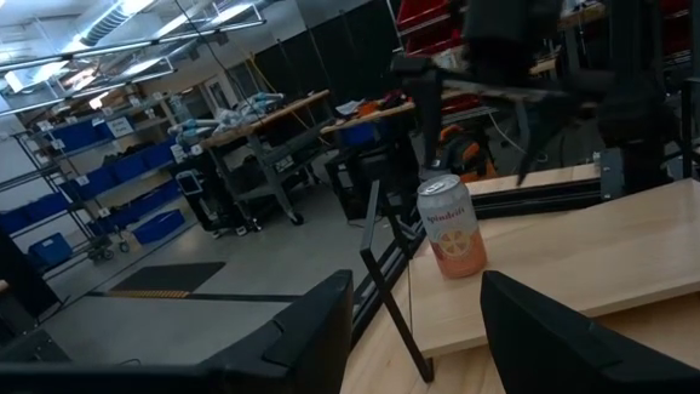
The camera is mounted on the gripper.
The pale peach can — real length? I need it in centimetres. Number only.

13.1

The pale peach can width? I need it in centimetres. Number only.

6.4

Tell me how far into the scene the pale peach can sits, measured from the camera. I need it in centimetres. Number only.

46.3

